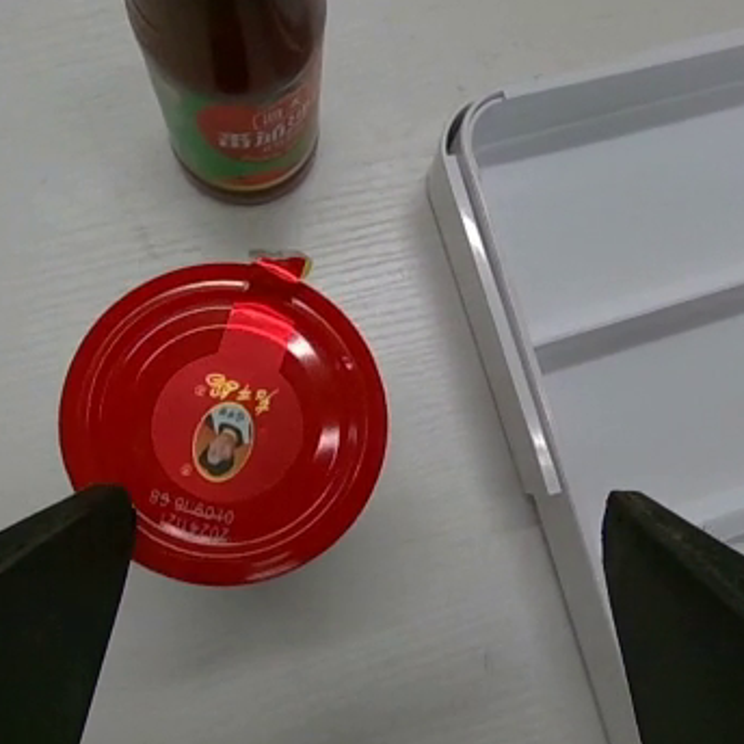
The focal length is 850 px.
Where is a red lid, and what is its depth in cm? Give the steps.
Position in the image: (223, 394)
Edge pixels: (124, 297), (329, 545)
Size in pixels = sqrt((329 - 124)^2 + (545 - 297)^2) = 322 px
Actual size ≈ 6.5 cm
Distance = focal length * actual size / size in pixels = 850 * 6.5 / 322 = 17.2 cm
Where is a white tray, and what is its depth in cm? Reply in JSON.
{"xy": [699, 236], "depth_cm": 32.3}
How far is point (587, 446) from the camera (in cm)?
31.0
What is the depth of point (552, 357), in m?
0.309
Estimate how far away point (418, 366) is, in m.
0.313
